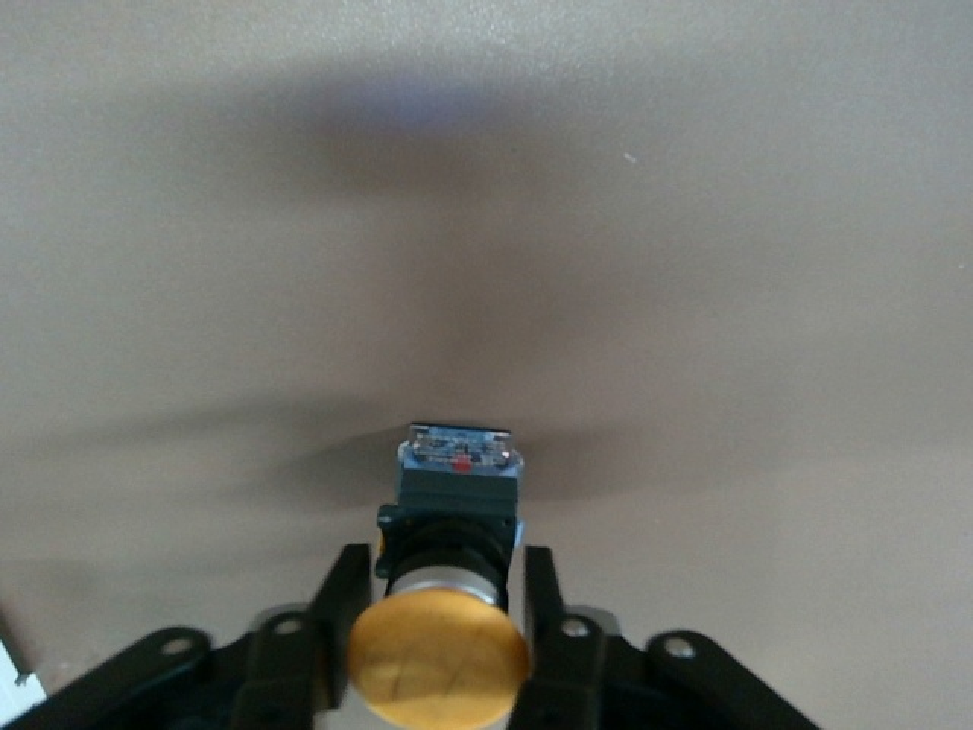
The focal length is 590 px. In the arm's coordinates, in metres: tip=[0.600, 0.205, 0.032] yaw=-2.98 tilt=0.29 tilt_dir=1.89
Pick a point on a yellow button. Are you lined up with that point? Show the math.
Yellow button: pixel (441, 601)
Where the gripper would land: (451, 504)
Offset right in the image: about 0.000 m
Offset up in the image: about 0.028 m (measured parallel to the ground, though from here the point appears below the landing spot)
Image right, in the arm's axes = (cos(yaw), sin(yaw)) = (cos(-2.98), sin(-2.98)) = (-0.987, -0.161)
Image up, in the arm's axes = (-sin(yaw), cos(yaw)) = (0.161, -0.987)
Move = offset right * image right + offset up * image up = 0.000 * (-0.987, -0.161) + 0.028 * (0.161, -0.987) = (0.005, -0.028) m
Target = tip + move = (0.600, 0.205) + (0.005, -0.028) = (0.605, 0.177) m
Length of the move = sqrt(0.005^2 + (-0.028)^2) = 0.028 m
Lined up (within 0.02 m)? 0.028 >= 0.02, so no
